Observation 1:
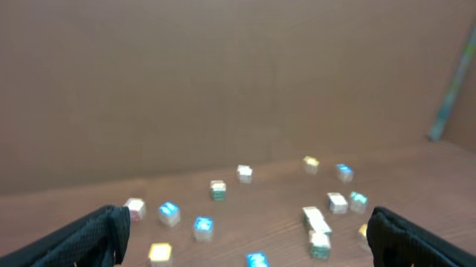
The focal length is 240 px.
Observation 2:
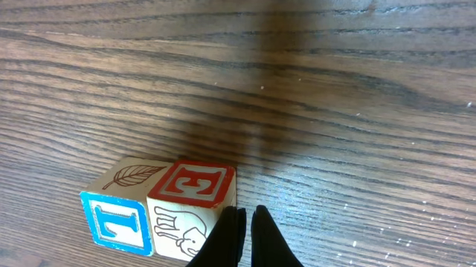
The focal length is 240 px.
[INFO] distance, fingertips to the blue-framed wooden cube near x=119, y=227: 5.0 cm
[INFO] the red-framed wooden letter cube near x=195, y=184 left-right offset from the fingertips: left by 1.7 cm
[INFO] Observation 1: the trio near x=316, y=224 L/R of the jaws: right
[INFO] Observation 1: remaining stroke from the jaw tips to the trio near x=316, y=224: 27.9 cm
